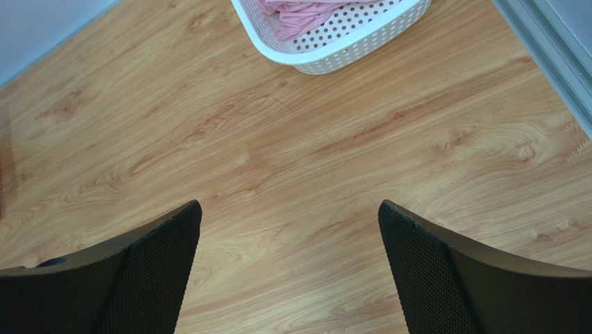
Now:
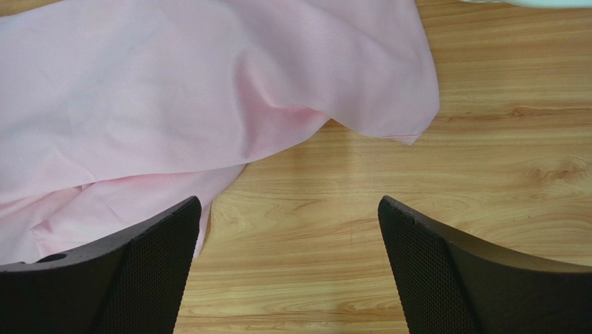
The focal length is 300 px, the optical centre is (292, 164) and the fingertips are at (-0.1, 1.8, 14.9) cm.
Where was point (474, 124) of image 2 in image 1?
[372, 134]
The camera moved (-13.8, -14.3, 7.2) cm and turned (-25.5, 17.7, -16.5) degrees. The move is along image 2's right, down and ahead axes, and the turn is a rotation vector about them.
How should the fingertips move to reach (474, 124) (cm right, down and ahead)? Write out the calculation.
Same point in image 1: (372, 134)
Lens distortion: small
Corrected for the turn = (372, 134) rotated by (25.5, -17.7, 16.5) degrees = (308, 2)
Parallax in x = 308 - 474 = -166 px
Pixels from centre = 308 - 292 = 16 px
Depth = (focal length * move right - pixels from centre * move ahead) / parallax = (300 * (-13.8) - 16 * 7.2) / (-166) = (-4140 - 115.2) / (-166) = -4255.2 / (-166) = 25.6 cm
Right of the camera = (x - centre x) * depth / focal length = (474 - 292) * 25.6 / 300 = 15.5 cm
Down from the camera = (y - centre y) * depth / focal length = (124 - 164) * 25.6 / 300 = -3.4 cm
From the fingertips = (right, down, depth) - fingertips = (15.5, -3.4, 25.6) - (-0.1, 1.8, 14.9) = (15.6, -5.2, 10.7) cm
If I closed now, would that point be between the fingertips? no
